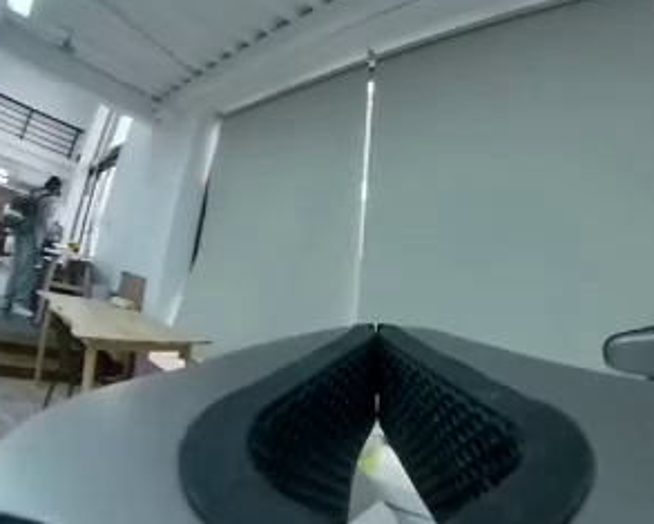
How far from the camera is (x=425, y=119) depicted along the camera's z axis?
1.58 metres

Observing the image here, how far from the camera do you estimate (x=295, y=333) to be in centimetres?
201.4

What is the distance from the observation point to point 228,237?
254.0cm

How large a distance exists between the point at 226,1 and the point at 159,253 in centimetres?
207.1

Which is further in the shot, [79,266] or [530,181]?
[79,266]

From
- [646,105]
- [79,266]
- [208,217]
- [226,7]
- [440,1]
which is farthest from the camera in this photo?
[79,266]

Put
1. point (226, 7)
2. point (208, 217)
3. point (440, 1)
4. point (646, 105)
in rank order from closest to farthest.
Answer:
point (646, 105) → point (440, 1) → point (226, 7) → point (208, 217)

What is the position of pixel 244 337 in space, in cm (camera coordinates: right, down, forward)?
(-53.8, 50.6, 229.6)

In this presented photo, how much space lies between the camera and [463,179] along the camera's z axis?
4.692ft

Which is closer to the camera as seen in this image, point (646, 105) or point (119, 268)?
point (646, 105)

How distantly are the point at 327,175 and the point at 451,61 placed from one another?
3.234ft

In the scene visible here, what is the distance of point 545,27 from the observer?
3.805 ft

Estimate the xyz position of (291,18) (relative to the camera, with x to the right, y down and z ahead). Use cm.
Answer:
(-29.9, -165.4, 193.9)

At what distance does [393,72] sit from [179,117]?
239.8 centimetres

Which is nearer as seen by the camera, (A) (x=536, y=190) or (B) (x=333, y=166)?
(A) (x=536, y=190)

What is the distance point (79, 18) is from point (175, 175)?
1.60 meters

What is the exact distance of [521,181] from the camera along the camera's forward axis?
126.0cm

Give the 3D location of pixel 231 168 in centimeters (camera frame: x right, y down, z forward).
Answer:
(-79.7, -73.2, 266.5)

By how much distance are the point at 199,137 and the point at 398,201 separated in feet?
6.90

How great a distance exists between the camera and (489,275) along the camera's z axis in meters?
1.33

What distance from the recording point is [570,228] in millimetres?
1130

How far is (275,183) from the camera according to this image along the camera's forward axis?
2.27 m

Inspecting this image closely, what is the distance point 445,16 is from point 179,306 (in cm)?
289.5
